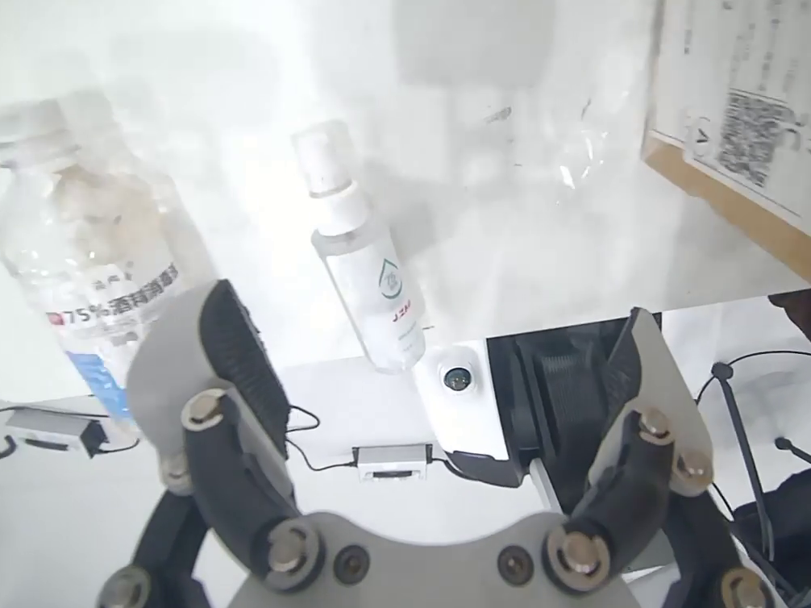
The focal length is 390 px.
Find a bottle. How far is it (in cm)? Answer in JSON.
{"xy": [353, 243], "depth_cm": 19.4}
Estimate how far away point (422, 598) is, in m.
0.052
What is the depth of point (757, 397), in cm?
140.1
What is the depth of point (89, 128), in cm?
18.0
